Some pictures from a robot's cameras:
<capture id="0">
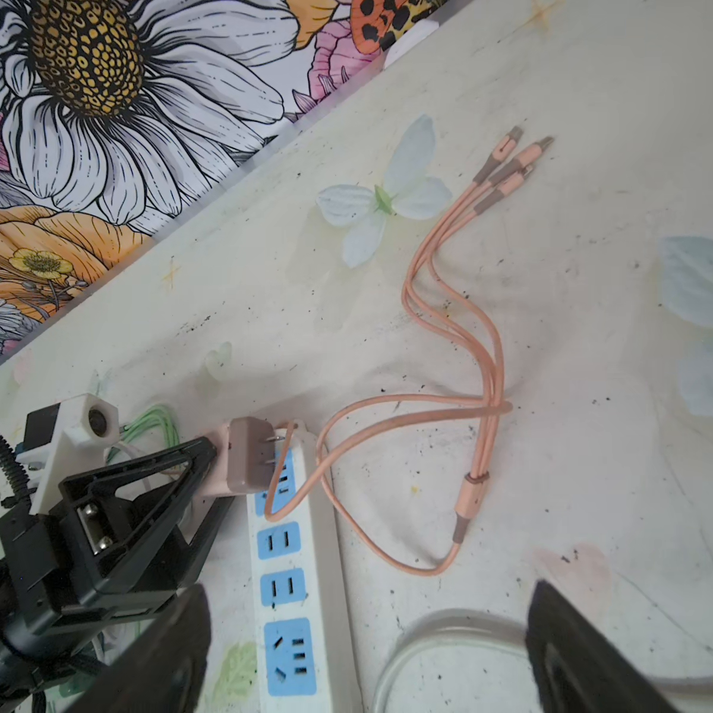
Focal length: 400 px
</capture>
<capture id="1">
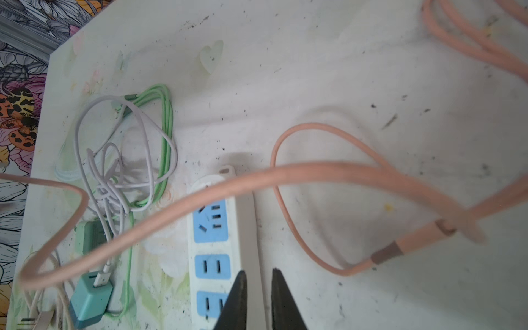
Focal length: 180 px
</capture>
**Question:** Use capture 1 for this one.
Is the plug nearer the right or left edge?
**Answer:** left

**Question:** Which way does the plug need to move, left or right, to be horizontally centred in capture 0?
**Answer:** right

